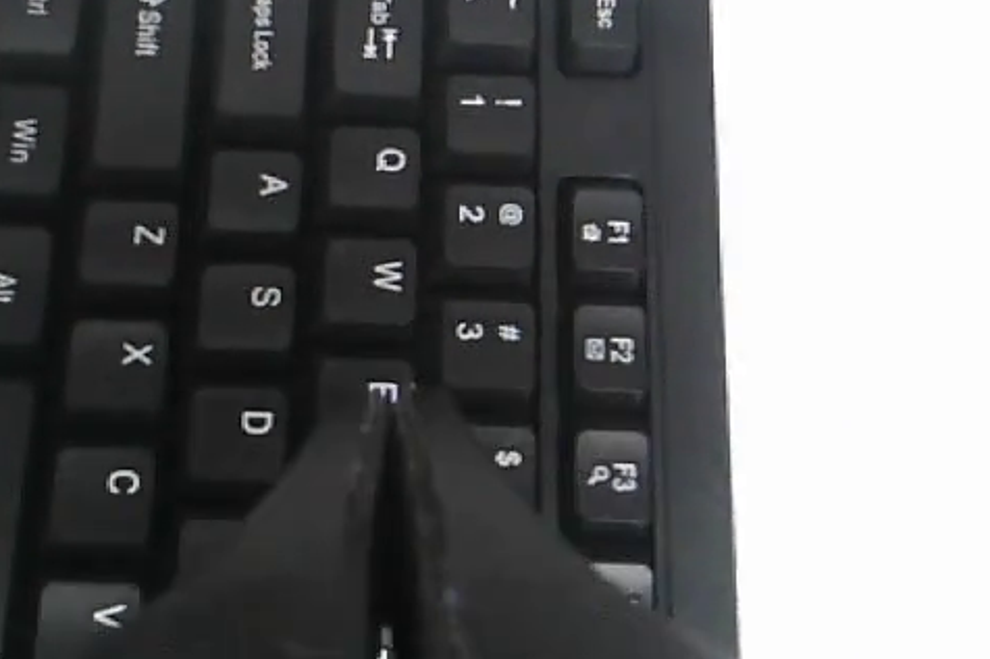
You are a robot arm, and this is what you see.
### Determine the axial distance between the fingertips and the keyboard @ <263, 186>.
2.0in

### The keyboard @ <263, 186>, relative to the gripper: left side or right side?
Left

